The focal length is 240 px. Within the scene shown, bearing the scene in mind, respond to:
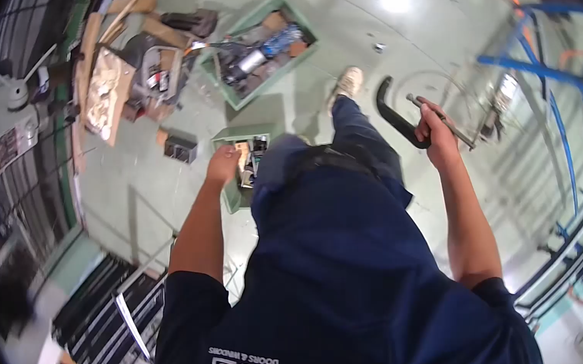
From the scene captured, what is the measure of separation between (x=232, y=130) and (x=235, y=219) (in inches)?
28.44

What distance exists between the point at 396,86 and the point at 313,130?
527 millimetres

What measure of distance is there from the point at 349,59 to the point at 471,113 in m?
0.850

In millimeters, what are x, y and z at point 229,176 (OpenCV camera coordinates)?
(-148, -12, 555)

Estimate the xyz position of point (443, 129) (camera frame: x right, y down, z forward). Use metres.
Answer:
(0.288, -0.102, 0.374)

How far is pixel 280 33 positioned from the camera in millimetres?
945

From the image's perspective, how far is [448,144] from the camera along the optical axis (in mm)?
369

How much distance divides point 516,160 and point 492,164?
335mm

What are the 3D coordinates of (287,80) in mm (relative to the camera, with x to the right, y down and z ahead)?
(-34, -536, 1177)

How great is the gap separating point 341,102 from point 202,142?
89.7cm

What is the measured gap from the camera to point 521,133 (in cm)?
107.8

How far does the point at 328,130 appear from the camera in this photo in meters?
1.236

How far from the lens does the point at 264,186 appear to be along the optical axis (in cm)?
56.6

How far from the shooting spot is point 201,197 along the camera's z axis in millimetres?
461

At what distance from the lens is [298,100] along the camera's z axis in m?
1.214

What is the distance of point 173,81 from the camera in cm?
97.5

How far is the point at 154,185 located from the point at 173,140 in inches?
18.30

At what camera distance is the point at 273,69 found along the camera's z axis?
107.5cm
